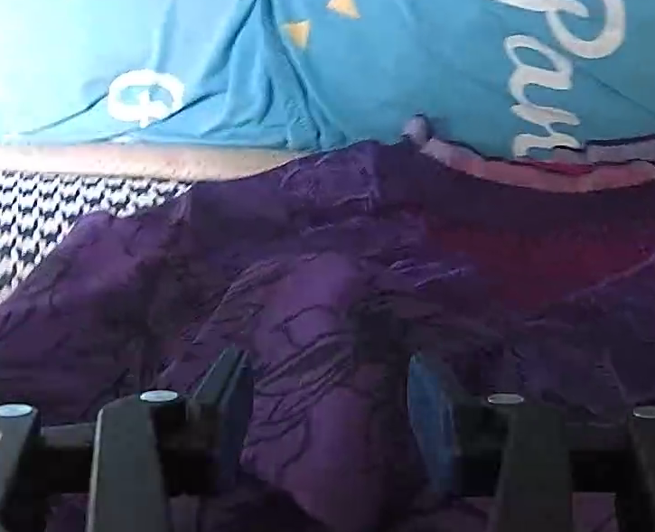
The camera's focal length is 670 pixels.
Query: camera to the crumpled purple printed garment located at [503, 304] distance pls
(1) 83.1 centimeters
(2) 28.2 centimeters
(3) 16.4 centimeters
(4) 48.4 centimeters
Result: 2
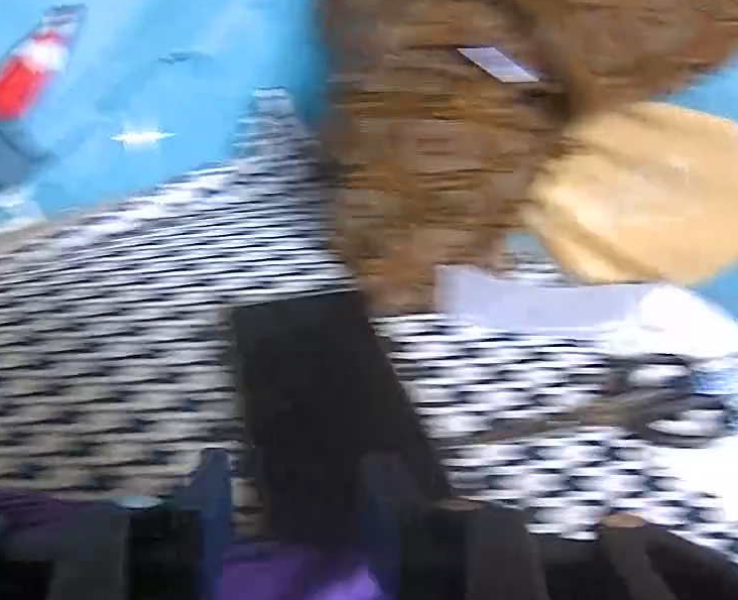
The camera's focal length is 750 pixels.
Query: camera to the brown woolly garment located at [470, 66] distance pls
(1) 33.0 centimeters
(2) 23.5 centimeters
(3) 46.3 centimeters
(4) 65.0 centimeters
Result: 1
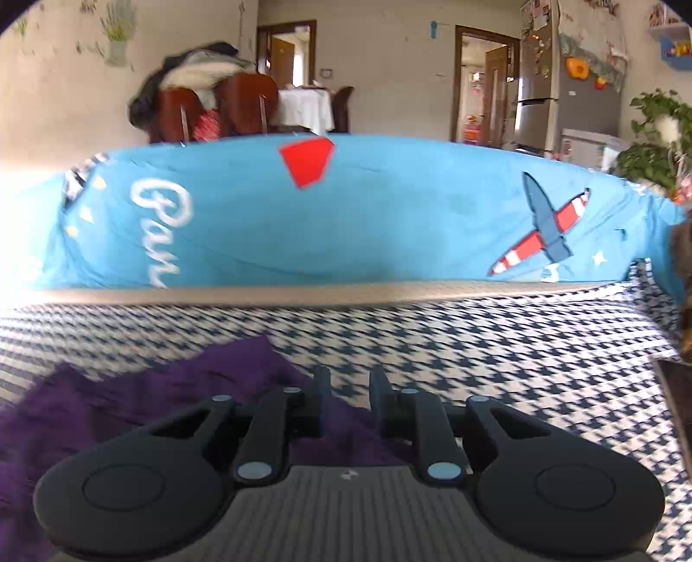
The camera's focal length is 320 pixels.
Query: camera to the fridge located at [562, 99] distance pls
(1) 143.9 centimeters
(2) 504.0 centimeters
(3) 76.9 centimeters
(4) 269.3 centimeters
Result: 1
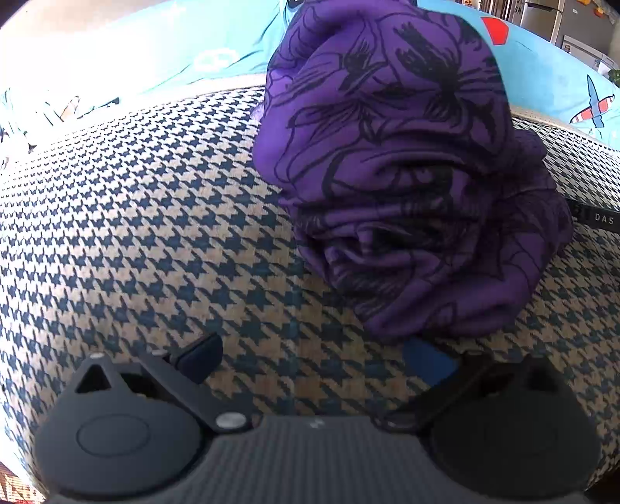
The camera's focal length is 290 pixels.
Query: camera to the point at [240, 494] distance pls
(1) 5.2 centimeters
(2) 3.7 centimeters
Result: 2
